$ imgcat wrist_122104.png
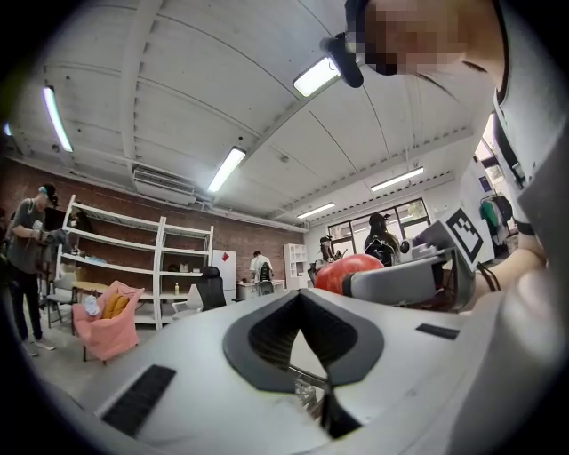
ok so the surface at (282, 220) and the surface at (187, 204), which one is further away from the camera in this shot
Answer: the surface at (282, 220)
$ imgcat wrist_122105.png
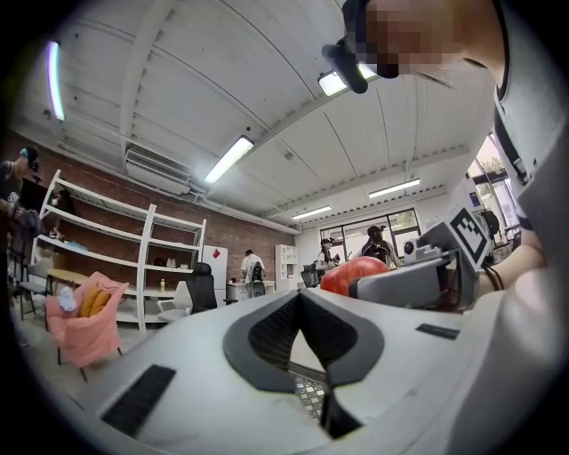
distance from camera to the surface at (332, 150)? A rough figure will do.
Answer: approx. 1.7 m
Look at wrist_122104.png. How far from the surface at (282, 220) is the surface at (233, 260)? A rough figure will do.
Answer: approx. 2.2 m
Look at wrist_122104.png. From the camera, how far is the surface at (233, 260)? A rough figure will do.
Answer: approx. 2.4 m
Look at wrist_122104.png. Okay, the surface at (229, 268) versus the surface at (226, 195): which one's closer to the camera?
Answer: the surface at (229, 268)
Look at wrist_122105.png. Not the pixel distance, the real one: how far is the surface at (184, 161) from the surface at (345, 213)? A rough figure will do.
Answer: approx. 4.1 m
